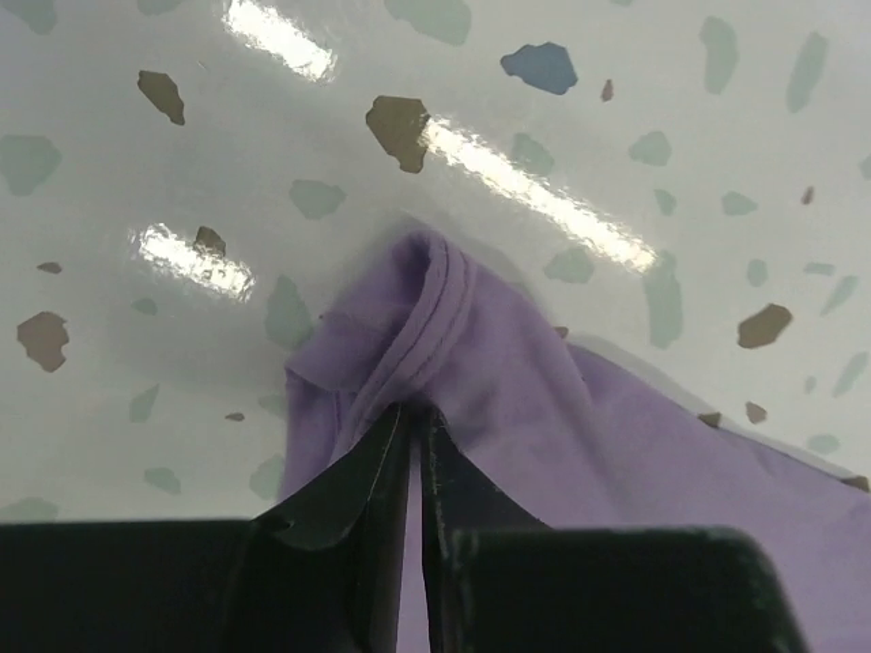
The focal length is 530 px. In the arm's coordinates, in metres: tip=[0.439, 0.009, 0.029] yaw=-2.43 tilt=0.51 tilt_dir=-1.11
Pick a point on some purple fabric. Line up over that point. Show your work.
Purple fabric: pixel (545, 408)
Where the gripper would land: (411, 398)
Offset right in the image: about 0.043 m
Offset up in the image: about -0.008 m
Image right, in the arm's axes = (cos(yaw), sin(yaw)) = (cos(-2.43), sin(-2.43)) = (-0.757, -0.653)
Image up, in the arm's axes = (-sin(yaw), cos(yaw)) = (0.653, -0.757)
Move = offset right * image right + offset up * image up = 0.043 * (-0.757, -0.653) + (-0.008) * (0.653, -0.757) = (-0.038, -0.022) m
New position = tip + move = (0.439, 0.009) + (-0.038, -0.022) = (0.401, -0.013) m
Length of the move = sqrt((-0.038)^2 + (-0.022)^2) = 0.044 m
Lined up before the move (within 0.02 m)? 0.044 >= 0.02, so no
